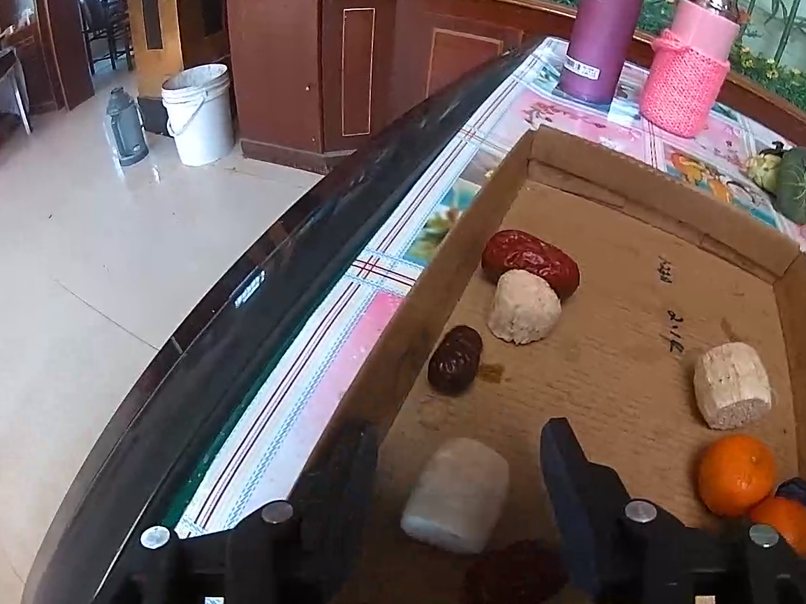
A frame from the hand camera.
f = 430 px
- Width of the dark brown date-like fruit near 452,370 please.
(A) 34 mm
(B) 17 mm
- B
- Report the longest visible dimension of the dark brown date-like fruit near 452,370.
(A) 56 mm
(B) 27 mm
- B
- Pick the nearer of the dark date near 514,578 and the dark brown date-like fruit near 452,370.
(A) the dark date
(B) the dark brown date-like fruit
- A
